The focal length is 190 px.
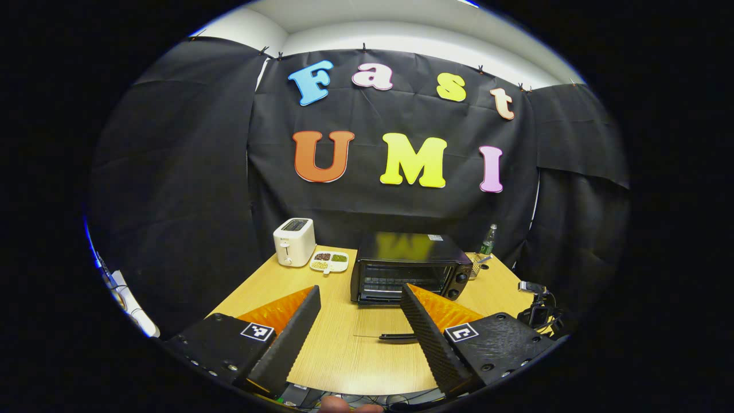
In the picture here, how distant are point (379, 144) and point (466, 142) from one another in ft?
1.510

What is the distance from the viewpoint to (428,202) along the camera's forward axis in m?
0.852

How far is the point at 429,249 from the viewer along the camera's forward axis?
48.8 cm

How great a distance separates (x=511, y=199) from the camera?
80.6 cm

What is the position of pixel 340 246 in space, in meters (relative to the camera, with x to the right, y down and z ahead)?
(-0.134, 0.202, 0.915)

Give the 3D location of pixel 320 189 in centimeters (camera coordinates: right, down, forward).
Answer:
(-22.3, -12.6, 85.7)

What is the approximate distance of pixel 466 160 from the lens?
0.812 metres

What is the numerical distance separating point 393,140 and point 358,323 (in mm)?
850

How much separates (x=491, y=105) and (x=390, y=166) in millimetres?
753

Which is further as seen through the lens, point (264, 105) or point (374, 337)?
point (264, 105)

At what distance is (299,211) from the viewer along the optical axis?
875mm

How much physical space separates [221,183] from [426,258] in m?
0.873

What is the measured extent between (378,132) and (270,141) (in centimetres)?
53.4

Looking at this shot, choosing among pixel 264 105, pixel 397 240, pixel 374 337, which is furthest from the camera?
pixel 264 105

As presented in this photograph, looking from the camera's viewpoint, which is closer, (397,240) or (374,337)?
(374,337)

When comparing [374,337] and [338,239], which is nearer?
[374,337]

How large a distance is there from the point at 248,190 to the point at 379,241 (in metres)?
0.727

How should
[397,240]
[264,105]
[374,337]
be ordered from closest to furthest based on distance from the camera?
[374,337] → [397,240] → [264,105]

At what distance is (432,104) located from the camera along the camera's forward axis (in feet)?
2.501

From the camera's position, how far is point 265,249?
0.928 m

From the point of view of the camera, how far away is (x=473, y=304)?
1.452ft

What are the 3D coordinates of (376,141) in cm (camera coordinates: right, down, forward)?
(4.7, -38.5, 82.0)

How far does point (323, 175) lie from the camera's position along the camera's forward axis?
2.783 feet
